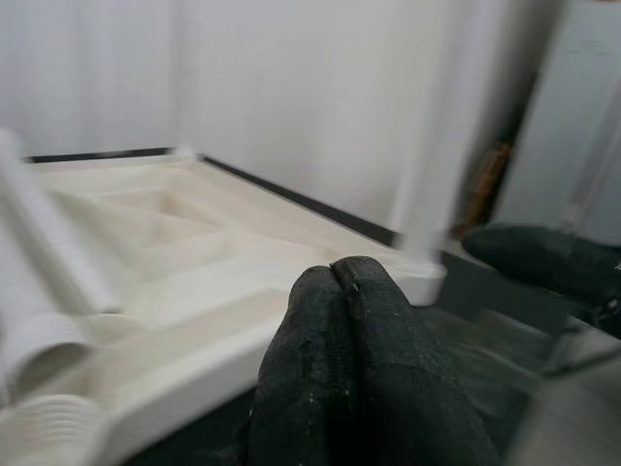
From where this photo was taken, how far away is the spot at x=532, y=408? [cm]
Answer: 28.9
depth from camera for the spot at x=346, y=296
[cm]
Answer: 7.6
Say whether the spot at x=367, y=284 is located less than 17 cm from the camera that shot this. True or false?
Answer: True
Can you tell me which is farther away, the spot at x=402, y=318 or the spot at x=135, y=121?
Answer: spot at x=135, y=121
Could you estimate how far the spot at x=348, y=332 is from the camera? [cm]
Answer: 6.8
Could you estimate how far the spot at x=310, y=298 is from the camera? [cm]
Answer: 7.5
